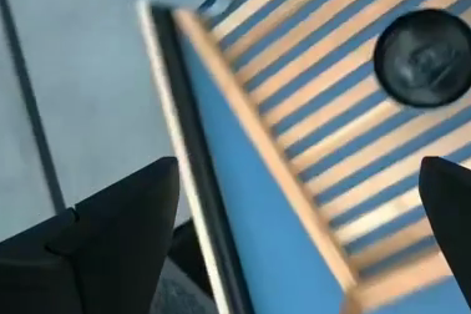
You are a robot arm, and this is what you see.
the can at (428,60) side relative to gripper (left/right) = Right
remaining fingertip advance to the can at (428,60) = 11 centimeters
